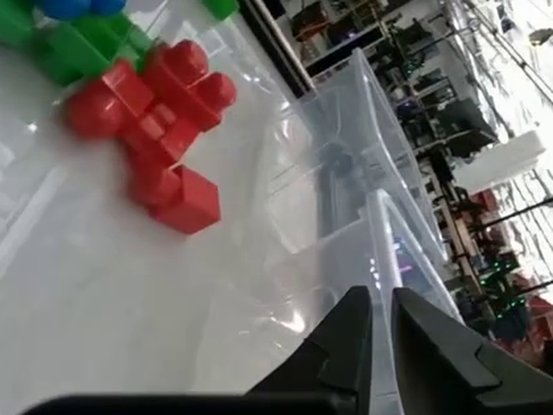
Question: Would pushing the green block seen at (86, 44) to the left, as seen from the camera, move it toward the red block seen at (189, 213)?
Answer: no

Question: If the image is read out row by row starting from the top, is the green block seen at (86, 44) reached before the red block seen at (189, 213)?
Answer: yes

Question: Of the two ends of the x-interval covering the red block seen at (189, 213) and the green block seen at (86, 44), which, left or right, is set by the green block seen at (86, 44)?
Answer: left

